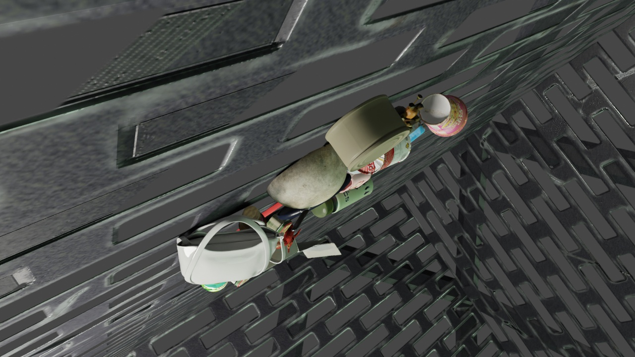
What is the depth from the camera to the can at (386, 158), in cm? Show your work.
Edge pixels: (362, 173), (411, 139)
Real span across the view ≈ 12.5 cm
Span in pixels = √((411 − 362)² + (173 − 139)²) = 60 px
Focal length ≈ 460 px
Depth = focal length × real span ÷ span in pixels = 460 × 12.5 ÷ 60 = 95.8 cm
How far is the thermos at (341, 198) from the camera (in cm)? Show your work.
Edge pixels: (313, 215), (373, 183)
Real span across the view ≈ 20.5 cm
Span in pixels = √((373 − 313)² + (215 − 183)²) = 68 px
Depth = focal length × real span ÷ span in pixels = 460 × 20.5 ÷ 68 = 138.7 cm
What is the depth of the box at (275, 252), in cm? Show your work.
Edge pixels: (246, 208), (246, 282)
Real span across the view ≈ 19.3 cm
Span in pixels = 282 − 208 = 74 px
Depth = focal length × real span ÷ span in pixels = 460 × 19.3 ÷ 74 = 120.0 cm
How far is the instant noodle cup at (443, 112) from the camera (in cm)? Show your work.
Edge pixels: (419, 114), (468, 114)
Real span across the view ≈ 10.9 cm
Span in pixels = 468 − 419 = 49 px
Depth = focal length × real span ÷ span in pixels = 460 × 10.9 ÷ 49 = 102.3 cm
